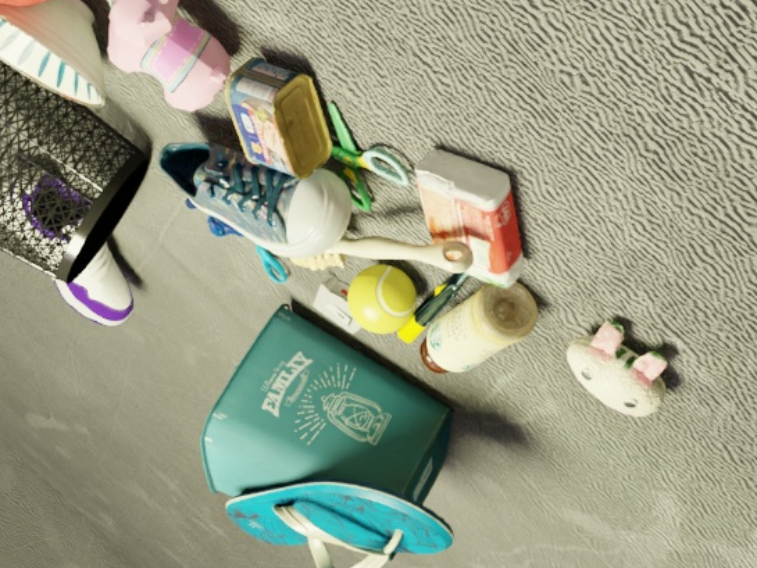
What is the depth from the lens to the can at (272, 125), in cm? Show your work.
Opposite edges: (278, 65), (278, 171)
Physical span parallel to the image plane: about 9.1 cm
Apparent span = 171 - 65 = 106 px
Focal length: about 1270 px
Distance = focal length * physical span / apparent span = 1270 * 9.1 / 106 = 109.0 cm
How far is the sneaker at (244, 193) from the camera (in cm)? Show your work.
Opposite edges: (160, 166), (353, 210)
Physical span parallel to the image plane: about 18.2 cm
Apparent span = sqrt((353 - 160)^2 + (210 - 166)^2) = 198 px
Distance = focal length * physical span / apparent span = 1270 * 18.2 / 198 = 116.7 cm
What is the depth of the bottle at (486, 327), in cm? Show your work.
Opposite edges: (422, 359), (533, 295)
Physical span parallel to the image plane: about 11.6 cm
Apparent span = sqrt((533 - 422)^2 + (359 - 295)^2) = 128 px
Distance = focal length * physical span / apparent span = 1270 * 11.6 / 128 = 115.1 cm
